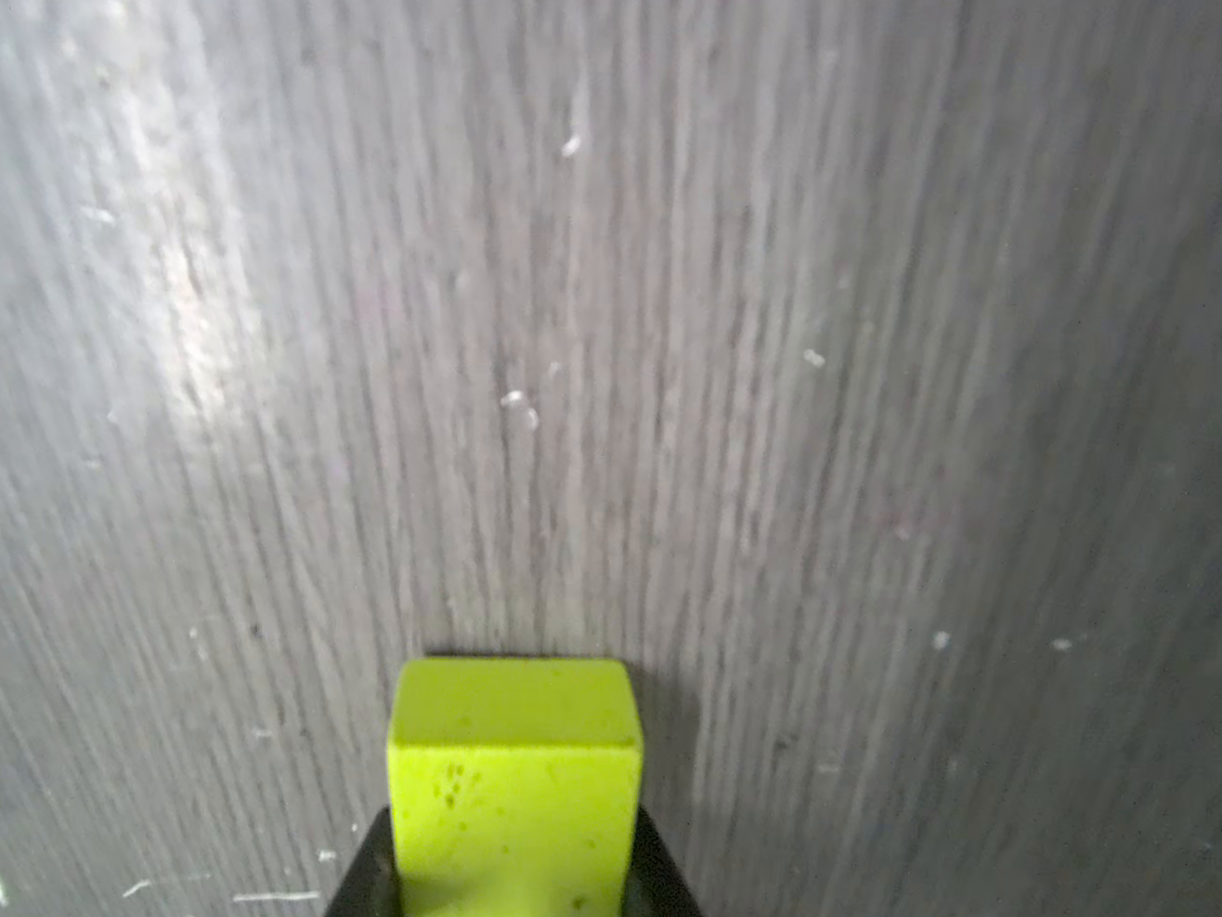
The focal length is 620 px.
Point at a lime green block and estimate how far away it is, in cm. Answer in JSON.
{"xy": [517, 740], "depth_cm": 7.0}
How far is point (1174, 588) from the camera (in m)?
0.073
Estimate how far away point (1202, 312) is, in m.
0.061
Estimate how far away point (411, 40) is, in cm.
5.8
